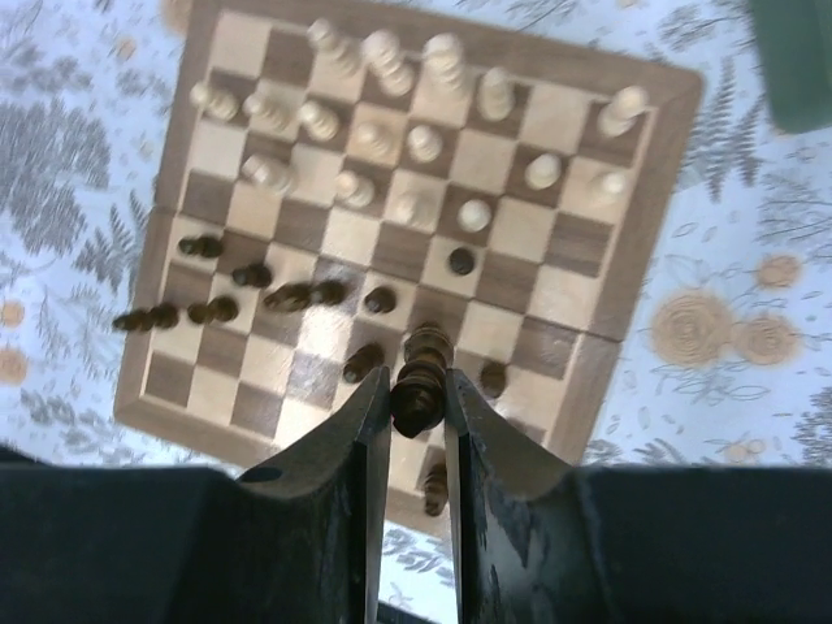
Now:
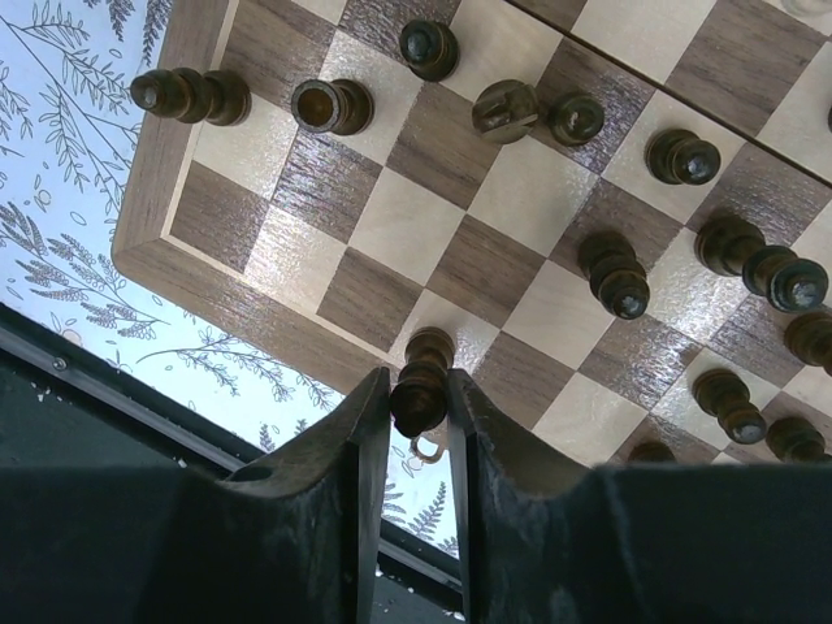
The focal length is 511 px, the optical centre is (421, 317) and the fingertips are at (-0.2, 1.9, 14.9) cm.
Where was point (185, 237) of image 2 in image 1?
[153, 393]
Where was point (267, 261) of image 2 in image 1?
[198, 398]
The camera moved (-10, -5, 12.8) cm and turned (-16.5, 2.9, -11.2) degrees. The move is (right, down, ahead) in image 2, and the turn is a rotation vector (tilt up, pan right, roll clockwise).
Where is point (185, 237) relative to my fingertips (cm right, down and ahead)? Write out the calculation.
In image 1: (153, 393)
Lens distortion: small
Without the rotation = (153, 393) rotated by (16.5, -2.9, 11.2) degrees = (120, 187)
Disparity in x = 120 − 185 = -65 px
Pixels from centre = 120 − 421 = -301 px
Depth = (focal length × move right − pixels from centre × move ahead) / disparity = (511 × (-10) − (-301) × 12.8) / (-65) = (-5110 − (-3852.8)) / (-65) = -1257.2 / (-65) = 19.3 cm
Right of the camera = (x − centre x) × depth / focal length = (185 − 421) × 19.3 / 511 = -8.9 cm
Down from the camera = (y − centre y) × depth / focal length = (237 − 317) × 19.3 / 511 = -3.0 cm
From the fingertips = (right, down, depth) − fingertips = (-8.9, -3.0, 19.3) − (-0.2, 1.9, 14.9) = (-8.7, -4.9, 4.4) cm
Would the fingertips close on that exact spot? no
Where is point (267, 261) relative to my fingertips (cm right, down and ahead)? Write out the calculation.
In image 1: (198, 398)
Lens distortion: small
Without the rotation = (198, 398) rotated by (16.5, -2.9, 11.2) degrees = (167, 202)
Disparity in x = 167 − 267 = -100 px
Pixels from centre = 167 − 421 = -254 px
Depth = (focal length × move right − pixels from centre × move ahead) / disparity = (511 × (-10) − (-254) × 12.8) / (-100) = (-5110 − (-3251.2)) / (-100) = -1858.8 / (-100) = 18.6 cm
Right of the camera = (x − centre x) × depth / focal length = (267 − 421) × 18.6 / 511 = -5.6 cm
Down from the camera = (y − centre y) × depth / focal length = (261 − 317) × 18.6 / 511 = -2.0 cm
From the fingertips = (right, down, depth) − fingertips = (-5.6, -2.0, 18.6) − (-0.2, 1.9, 14.9) = (-5.4, -3.9, 3.7) cm
Would the fingertips close on that exact spot? no
